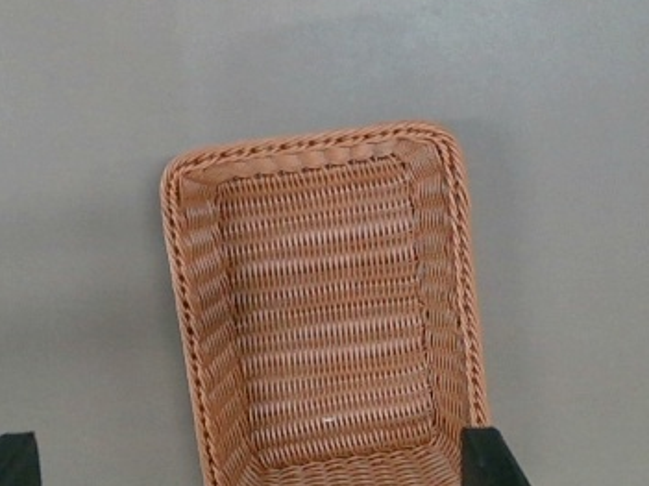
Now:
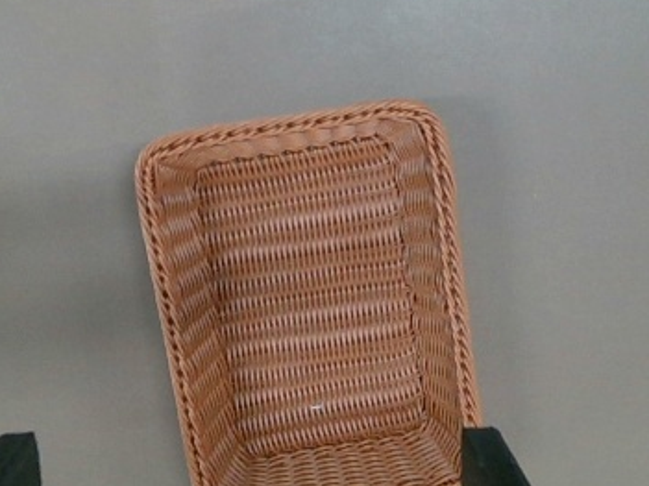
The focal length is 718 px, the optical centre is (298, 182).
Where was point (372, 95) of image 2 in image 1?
[391, 115]
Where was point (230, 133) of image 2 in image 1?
[253, 150]
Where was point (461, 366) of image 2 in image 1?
[472, 381]
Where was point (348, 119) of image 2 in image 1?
[368, 138]
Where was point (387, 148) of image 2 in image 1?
[404, 168]
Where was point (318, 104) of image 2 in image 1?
[339, 123]
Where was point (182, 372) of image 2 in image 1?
[199, 381]
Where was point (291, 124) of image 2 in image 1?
[312, 142]
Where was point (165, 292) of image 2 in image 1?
[186, 303]
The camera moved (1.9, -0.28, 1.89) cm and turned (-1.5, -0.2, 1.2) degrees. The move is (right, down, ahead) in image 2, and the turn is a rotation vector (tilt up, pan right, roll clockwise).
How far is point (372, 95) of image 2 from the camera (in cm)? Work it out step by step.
Match in image 1: (391, 115)
Lens distortion: small
Corrected for the turn = (391, 115) rotated by (1.5, 0.2, -1.2) degrees = (392, 94)
Shift in x = 392 - 372 = 20 px
Pixels from centre = 392 - 298 = 94 px
Depth = (focal length * move right - pixels from centre * move ahead) / shift = (718 * 1.9 - 94 * 1.89) / 20 = (1364.2 - 177.66) / 20 = 1186.54 / 20 = 59.3 cm
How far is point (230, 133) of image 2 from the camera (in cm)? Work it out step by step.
Match in image 1: (253, 150)
Lens distortion: small
Corrected for the turn = (253, 150) rotated by (1.5, 0.2, -1.2) degrees = (255, 132)
Shift in x = 255 - 230 = 25 px
Pixels from centre = 255 - 298 = -43 px
Depth = (focal length * move right - pixels from centre * move ahead) / shift = (718 * 1.9 - (-43) * 1.89) / 25 = (1364.2 - (-81.27)) / 25 = 1445.47 / 25 = 57.8 cm
